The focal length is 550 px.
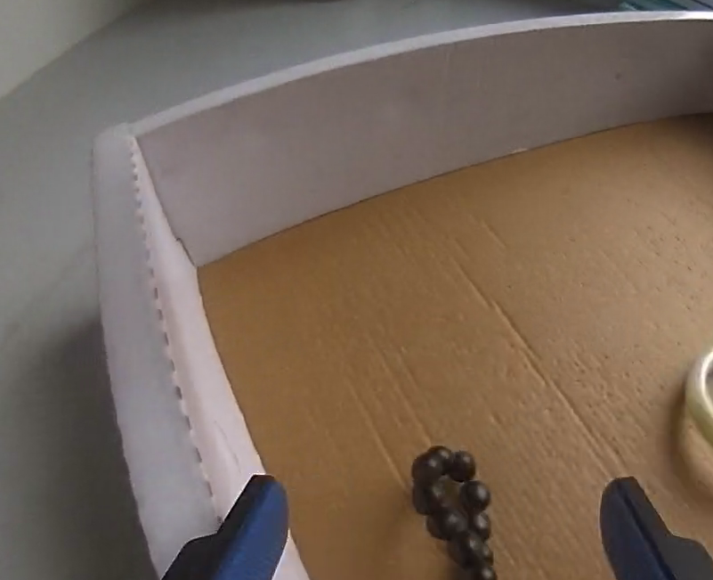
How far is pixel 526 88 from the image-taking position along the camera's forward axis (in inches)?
12.28

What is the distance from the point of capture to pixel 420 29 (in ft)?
1.666

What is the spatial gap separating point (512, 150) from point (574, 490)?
0.225 meters

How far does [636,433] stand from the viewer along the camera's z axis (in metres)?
0.219

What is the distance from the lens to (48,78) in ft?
1.799

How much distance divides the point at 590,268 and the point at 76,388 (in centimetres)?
28.7

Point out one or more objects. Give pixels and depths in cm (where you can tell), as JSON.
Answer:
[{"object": "white box", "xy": [152, 253], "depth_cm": 18.7}, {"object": "dark bead bracelet", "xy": [469, 565]}]

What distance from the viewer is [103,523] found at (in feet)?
0.711

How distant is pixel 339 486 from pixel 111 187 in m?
0.155

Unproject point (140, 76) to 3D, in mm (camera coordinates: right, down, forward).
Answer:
(-226, -219, 504)

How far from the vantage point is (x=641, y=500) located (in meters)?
0.088

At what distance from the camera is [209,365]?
0.699 ft

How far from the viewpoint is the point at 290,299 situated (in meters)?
0.285

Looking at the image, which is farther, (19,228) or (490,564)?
(19,228)

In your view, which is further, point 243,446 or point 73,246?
point 73,246

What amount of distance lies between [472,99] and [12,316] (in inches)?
12.42

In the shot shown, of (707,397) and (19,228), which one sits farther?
(19,228)

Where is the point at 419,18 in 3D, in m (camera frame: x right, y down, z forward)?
(0.057, -0.287, 0.528)
